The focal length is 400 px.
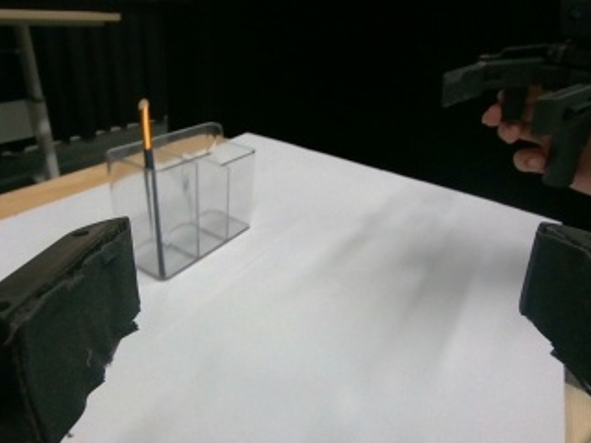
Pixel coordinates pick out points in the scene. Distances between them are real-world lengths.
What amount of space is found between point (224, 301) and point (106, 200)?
226mm

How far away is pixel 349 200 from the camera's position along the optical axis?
518mm

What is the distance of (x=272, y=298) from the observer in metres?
0.337

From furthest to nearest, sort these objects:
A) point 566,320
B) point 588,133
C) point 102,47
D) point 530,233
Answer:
point 102,47, point 530,233, point 588,133, point 566,320

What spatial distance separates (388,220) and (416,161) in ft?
3.076

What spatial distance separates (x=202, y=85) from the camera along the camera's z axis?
5.037 feet

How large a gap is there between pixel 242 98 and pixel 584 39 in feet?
4.697

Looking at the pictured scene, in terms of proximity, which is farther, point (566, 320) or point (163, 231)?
point (163, 231)

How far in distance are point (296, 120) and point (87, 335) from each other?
1515mm

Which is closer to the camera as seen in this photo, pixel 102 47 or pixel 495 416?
pixel 495 416

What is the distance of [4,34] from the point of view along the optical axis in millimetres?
1749

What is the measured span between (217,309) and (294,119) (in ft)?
4.263

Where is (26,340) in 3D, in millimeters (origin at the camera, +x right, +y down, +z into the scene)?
(-38, 17, 56)

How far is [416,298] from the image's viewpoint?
0.356 metres

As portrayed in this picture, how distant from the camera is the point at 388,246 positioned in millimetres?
428

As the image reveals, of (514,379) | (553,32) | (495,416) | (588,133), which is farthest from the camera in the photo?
(553,32)

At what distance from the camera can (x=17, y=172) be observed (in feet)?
6.243

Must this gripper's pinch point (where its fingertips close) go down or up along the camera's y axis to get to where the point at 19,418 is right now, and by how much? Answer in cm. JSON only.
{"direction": "down", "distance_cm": 2.1}

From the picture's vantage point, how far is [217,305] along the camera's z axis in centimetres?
32.3

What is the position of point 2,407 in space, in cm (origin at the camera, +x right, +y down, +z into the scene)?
(-4.2, 2.7, 5.6)

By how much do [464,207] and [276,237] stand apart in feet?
0.887

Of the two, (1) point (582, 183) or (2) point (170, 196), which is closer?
(2) point (170, 196)

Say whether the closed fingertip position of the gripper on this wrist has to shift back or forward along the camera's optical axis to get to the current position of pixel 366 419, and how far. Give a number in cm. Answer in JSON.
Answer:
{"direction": "forward", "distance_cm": 13.2}

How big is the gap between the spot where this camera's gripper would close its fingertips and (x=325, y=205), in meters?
0.386

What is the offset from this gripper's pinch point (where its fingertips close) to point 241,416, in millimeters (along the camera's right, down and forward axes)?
(-41, 110, 126)

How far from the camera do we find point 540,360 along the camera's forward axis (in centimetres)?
30.4

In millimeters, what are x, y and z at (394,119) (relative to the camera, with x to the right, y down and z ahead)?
(328, -341, 1335)
